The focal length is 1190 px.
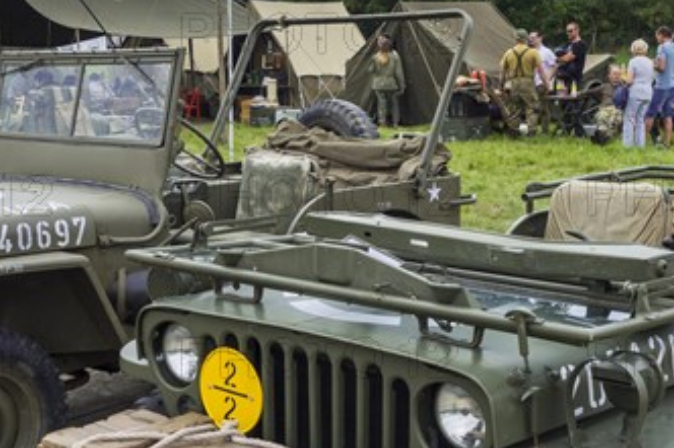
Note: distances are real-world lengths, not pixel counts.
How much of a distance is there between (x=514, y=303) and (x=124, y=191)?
2969 millimetres

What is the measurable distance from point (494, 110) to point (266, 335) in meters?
14.5

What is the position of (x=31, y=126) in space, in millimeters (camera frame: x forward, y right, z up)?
(6372, -1609, 513)

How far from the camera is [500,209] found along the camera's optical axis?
10.9m

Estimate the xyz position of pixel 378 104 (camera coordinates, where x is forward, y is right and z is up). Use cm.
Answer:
(1833, 64, 183)

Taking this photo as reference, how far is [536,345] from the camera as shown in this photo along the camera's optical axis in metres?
2.80

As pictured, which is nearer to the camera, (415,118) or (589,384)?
(589,384)

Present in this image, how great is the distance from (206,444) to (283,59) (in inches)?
728

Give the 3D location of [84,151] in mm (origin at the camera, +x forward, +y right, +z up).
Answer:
(6067, -1270, 367)

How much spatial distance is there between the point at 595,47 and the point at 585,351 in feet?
106

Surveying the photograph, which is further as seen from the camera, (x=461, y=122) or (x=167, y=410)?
(x=461, y=122)

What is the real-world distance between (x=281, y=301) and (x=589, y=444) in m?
0.98

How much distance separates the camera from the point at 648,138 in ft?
52.6

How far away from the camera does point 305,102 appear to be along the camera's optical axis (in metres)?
19.8

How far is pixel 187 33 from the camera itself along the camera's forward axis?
1901 cm

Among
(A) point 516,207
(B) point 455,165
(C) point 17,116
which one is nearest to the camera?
(C) point 17,116

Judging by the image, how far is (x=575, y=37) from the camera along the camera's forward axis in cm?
1767

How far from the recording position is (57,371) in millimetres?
5087

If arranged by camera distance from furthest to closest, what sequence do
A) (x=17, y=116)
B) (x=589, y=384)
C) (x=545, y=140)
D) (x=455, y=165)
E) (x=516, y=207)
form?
(x=545, y=140), (x=455, y=165), (x=516, y=207), (x=17, y=116), (x=589, y=384)

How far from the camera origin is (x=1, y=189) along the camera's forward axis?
591 centimetres

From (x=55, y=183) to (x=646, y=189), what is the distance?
2956 mm

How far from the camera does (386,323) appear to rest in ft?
9.68

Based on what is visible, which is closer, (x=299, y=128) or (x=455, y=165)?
(x=299, y=128)
